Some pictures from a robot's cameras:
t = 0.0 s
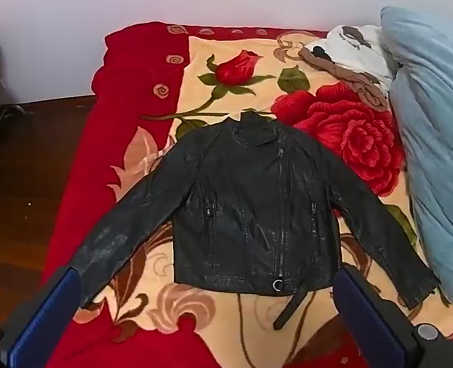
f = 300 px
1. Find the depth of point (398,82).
85.9cm
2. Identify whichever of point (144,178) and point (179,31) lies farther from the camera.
point (179,31)
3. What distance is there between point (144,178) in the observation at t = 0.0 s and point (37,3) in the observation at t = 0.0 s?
100.2cm
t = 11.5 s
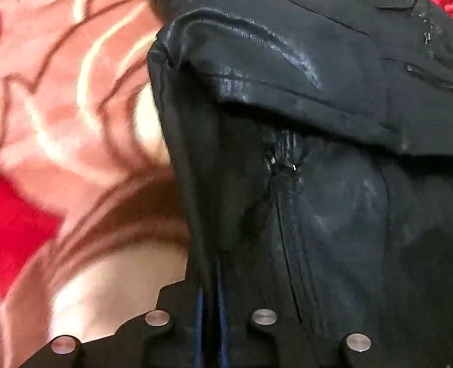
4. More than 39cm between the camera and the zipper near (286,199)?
no
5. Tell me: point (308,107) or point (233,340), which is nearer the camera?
point (233,340)
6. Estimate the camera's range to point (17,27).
18.6cm
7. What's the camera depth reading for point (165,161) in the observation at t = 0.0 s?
82.5cm
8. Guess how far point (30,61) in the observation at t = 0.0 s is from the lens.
125.3cm
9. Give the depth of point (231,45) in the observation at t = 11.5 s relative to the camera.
16.0cm
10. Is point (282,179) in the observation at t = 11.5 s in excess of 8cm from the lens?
yes
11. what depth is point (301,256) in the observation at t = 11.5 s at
17.6cm
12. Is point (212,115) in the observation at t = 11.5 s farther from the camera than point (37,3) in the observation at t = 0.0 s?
no
